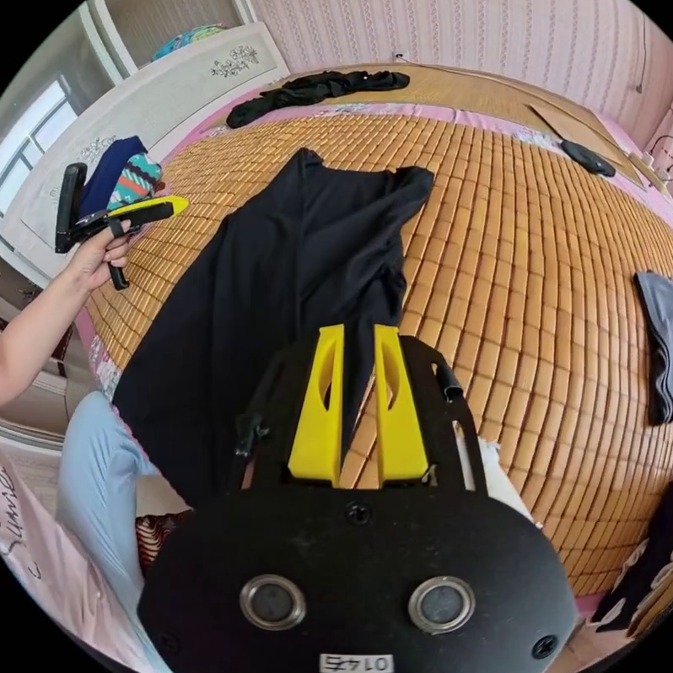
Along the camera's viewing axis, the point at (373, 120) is 50.3 cm out.
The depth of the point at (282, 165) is 49.4 cm.
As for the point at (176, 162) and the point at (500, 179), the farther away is the point at (176, 162).
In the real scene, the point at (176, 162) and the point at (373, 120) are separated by 93.1 cm, point to point.
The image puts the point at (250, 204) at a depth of 43.0 cm.
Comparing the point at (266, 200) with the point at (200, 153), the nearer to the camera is the point at (266, 200).
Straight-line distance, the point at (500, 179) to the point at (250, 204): 51.6 cm.
